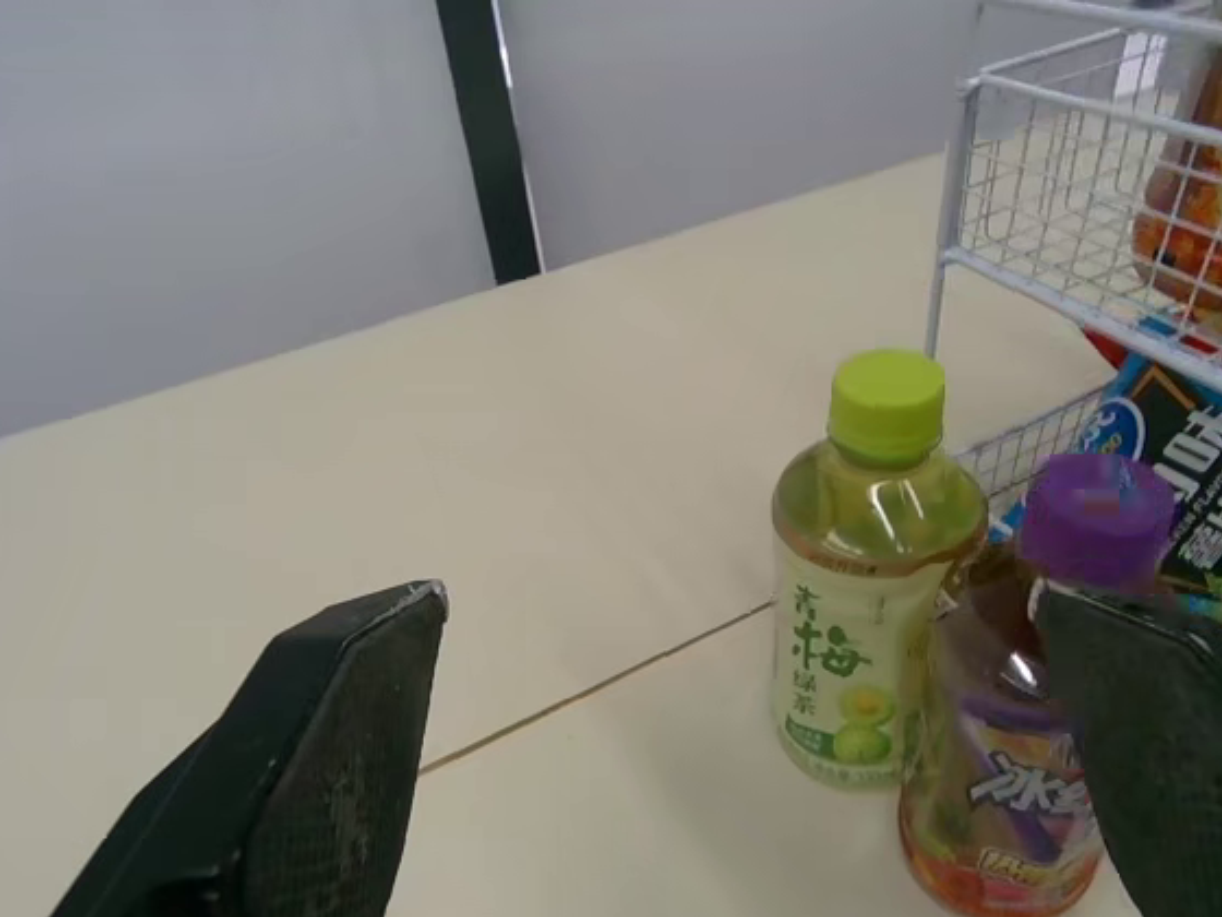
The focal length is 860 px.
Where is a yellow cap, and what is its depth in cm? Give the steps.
Pixel: (887, 391)
Edge pixels: (830, 406), (943, 406)
Apparent size = 943 - 830 = 113 px
Physical size ≈ 2.9 cm
Depth = focal length * physical size / apparent size = 860 * 2.9 / 113 = 22.1 cm
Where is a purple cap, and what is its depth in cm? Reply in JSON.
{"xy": [1098, 511], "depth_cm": 17.9}
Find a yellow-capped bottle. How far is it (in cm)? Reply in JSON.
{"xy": [876, 514], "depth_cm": 23.2}
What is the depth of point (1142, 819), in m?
0.081
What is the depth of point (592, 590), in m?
0.401
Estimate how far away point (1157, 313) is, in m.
0.246
